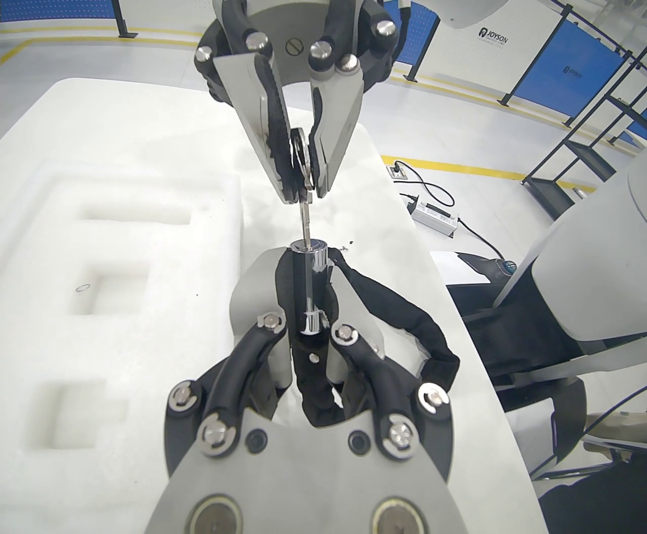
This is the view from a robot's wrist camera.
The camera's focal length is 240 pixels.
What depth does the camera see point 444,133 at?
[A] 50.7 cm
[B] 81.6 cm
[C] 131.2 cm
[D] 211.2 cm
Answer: [D] 211.2 cm
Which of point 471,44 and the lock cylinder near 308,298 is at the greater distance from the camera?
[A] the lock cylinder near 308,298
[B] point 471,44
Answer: [B] point 471,44
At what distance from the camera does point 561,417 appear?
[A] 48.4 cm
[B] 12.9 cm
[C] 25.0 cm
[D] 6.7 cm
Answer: [A] 48.4 cm
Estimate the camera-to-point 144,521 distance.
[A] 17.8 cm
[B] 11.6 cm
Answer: [B] 11.6 cm
